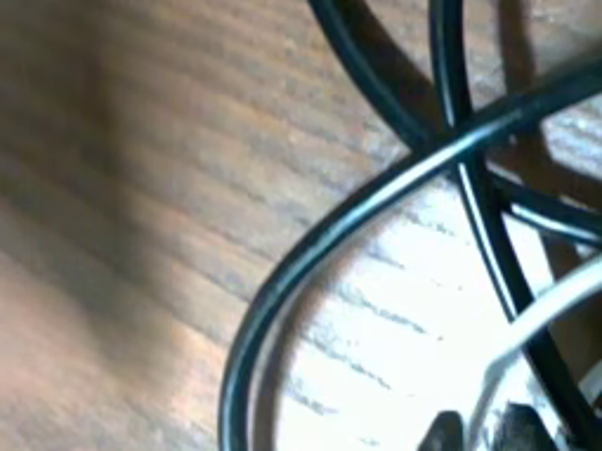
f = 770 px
[request] Determine whether point (x=317, y=246) is positioned at a distance of less than 0.2 m from the camera.
[reply] Yes
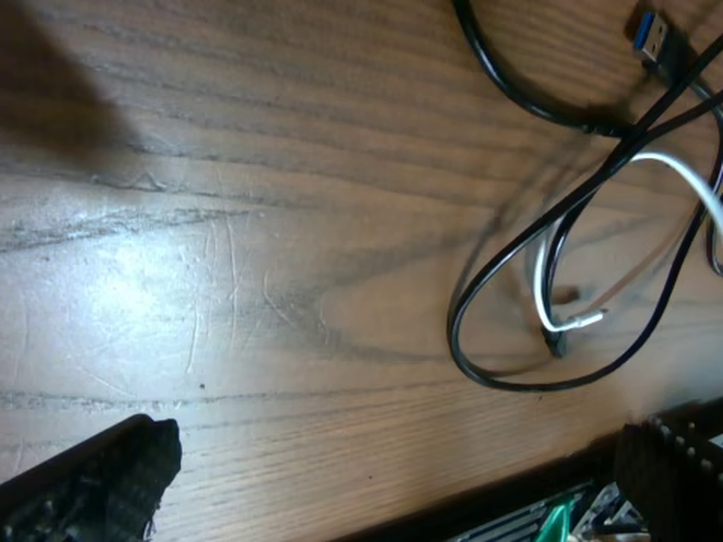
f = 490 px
[request] Determine whether point (x=485, y=279) is positioned at a distance of less than 0.1 m from the camera.
[reply] No
